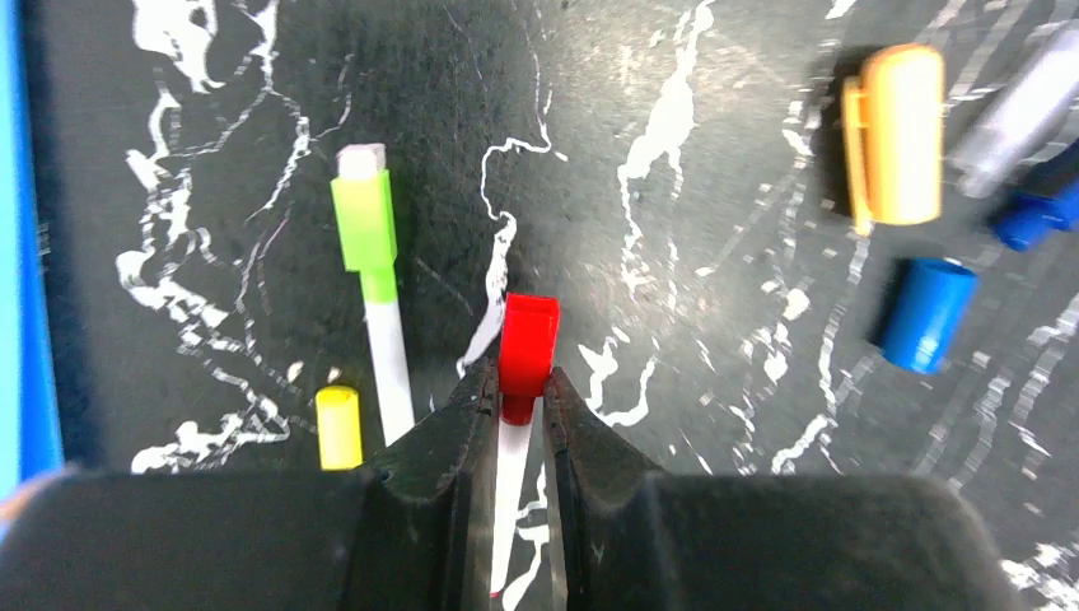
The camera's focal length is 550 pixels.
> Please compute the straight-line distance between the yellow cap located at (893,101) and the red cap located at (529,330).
10.1 cm
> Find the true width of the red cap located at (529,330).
1.3 cm
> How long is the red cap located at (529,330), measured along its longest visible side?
3.4 cm
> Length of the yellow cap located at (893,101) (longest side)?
4.1 cm
